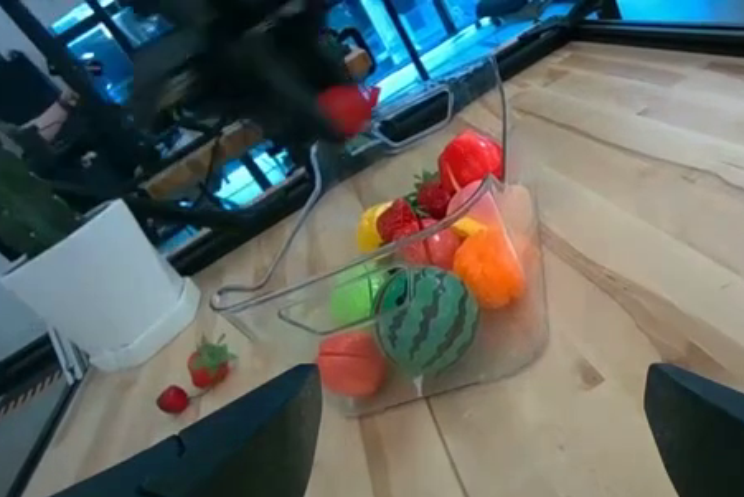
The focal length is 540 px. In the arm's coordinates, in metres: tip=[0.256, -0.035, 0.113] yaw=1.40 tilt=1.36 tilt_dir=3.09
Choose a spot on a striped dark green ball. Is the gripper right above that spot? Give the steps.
Striped dark green ball: at (423, 322)
Where the gripper would land: below the image
Offset right in the image ≈ -0.066 m
Offset up in the image ≈ 0.150 m
Image right, in the arm's axes = (cos(yaw), sin(yaw)) = (cos(1.40), sin(1.40)) = (0.170, 0.985)
Image up, in the arm's axes = (-sin(yaw), cos(yaw)) = (-0.985, 0.170)
Move = offset right × image right + offset up × image up = -0.066 × (0.170, 0.985) + 0.150 × (-0.985, 0.170) = (-0.159, -0.040) m
Goal = tip + move = (0.256, -0.035) + (-0.159, -0.040) = (0.097, -0.075) m
Distance to move = √((-0.159)² + (-0.040)²) = 0.164 m
Lined up (within 0.02 m)? 0.164 ≥ 0.02, so no
